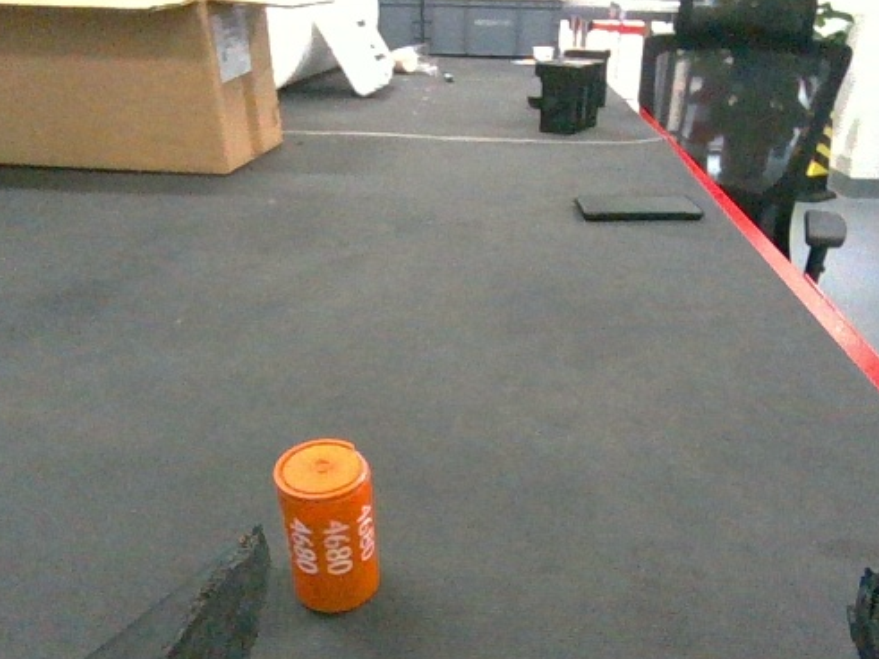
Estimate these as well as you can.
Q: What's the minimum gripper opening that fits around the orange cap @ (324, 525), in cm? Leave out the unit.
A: 4
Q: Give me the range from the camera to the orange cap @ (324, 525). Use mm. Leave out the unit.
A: 341
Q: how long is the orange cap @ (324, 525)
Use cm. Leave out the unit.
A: 9
